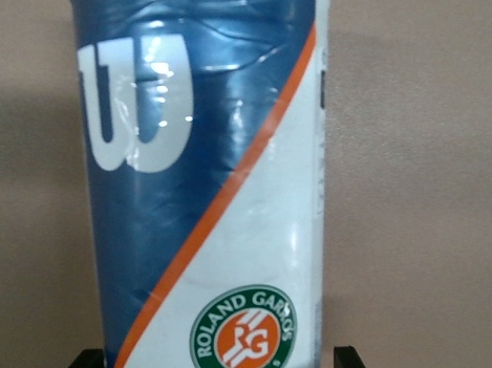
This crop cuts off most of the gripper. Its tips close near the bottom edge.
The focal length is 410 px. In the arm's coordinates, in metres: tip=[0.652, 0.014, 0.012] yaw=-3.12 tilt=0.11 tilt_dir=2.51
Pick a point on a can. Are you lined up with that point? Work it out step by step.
Can: at (200, 49)
Where the gripper would land: (220, 356)
Gap right in the picture ≈ -0.004 m
Gap up in the picture ≈ 0.108 m
Picture right, in the arm's axes = (cos(yaw), sin(yaw)) = (cos(-3.12), sin(-3.12)) = (-1.000, -0.022)
Picture up, in the arm's axes = (-sin(yaw), cos(yaw)) = (0.022, -1.000)
Move = gap right × picture right + gap up × picture up = -0.004 × (-1.000, -0.022) + 0.108 × (0.022, -1.000) = (0.006, -0.108) m
Target = tip + move = (0.652, 0.014) + (0.006, -0.108) = (0.658, -0.094) m
Length of the move = √(0.006² + (-0.108)²) = 0.108 m
Lined up (within 0.02 m)? 0.108 ≥ 0.02, so no
